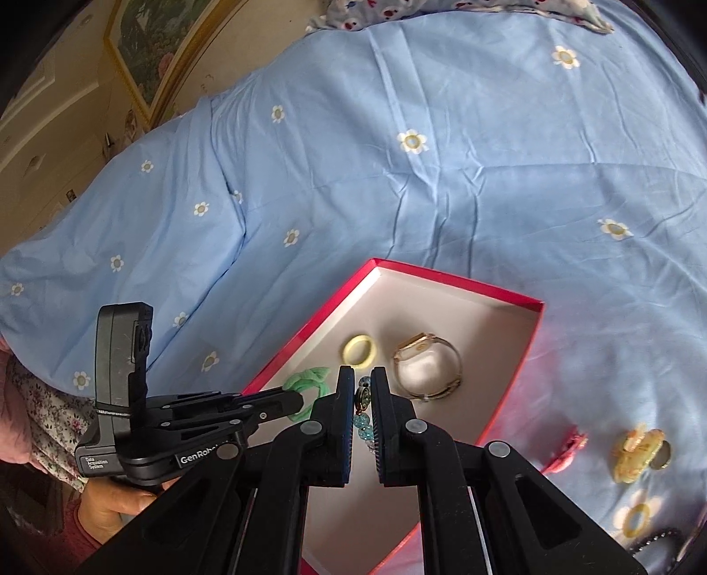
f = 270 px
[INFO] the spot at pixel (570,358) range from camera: 6.8in
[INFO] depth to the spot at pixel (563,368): 6.8in
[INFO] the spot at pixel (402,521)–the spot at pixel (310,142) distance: 23.6in
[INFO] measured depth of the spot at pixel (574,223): 9.7in
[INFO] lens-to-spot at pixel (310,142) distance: 18.8in
